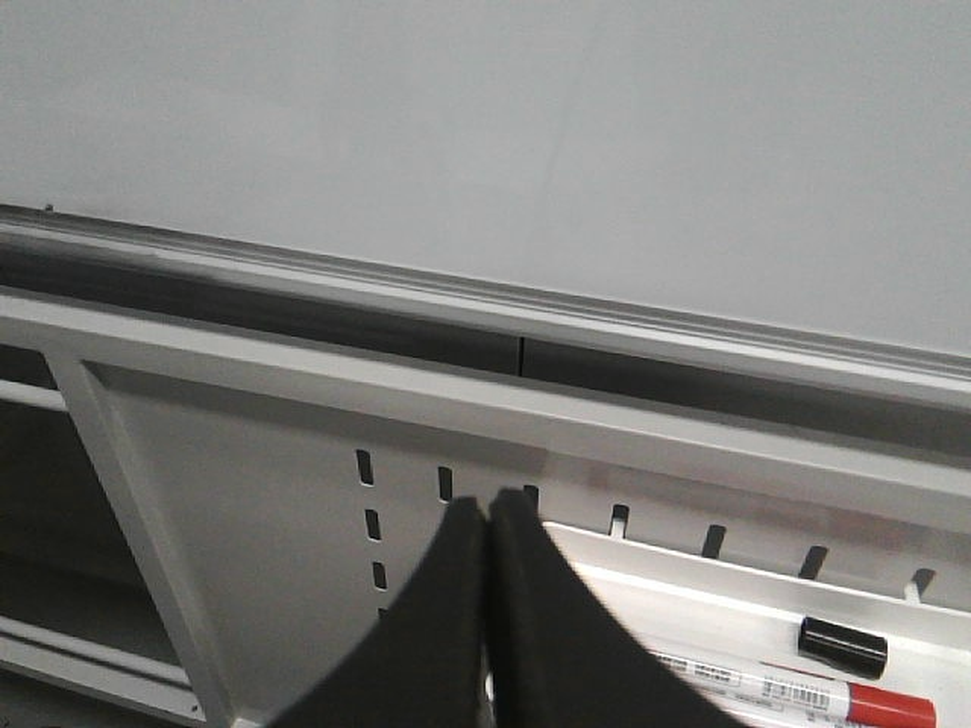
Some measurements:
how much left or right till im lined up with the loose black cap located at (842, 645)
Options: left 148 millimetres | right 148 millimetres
right 148 millimetres
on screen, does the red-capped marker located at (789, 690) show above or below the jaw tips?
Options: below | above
below
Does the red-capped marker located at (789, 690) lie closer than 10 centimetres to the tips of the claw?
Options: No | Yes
No
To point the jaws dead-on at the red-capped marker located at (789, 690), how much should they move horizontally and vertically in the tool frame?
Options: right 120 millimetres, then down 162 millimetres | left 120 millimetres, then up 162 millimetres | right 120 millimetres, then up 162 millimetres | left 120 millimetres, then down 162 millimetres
right 120 millimetres, then down 162 millimetres
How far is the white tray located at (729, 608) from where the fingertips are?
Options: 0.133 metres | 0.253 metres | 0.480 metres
0.253 metres
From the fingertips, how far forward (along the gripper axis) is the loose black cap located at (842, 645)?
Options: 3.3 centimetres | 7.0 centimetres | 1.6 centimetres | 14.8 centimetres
14.8 centimetres
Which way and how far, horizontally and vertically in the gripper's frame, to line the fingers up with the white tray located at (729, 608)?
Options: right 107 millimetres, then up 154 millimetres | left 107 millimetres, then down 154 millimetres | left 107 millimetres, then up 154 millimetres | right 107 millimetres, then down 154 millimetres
right 107 millimetres, then down 154 millimetres
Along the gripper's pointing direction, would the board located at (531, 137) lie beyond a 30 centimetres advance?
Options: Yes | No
No
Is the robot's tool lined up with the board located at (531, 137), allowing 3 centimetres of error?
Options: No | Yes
No
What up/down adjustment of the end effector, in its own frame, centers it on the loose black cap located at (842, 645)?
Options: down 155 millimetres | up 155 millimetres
down 155 millimetres
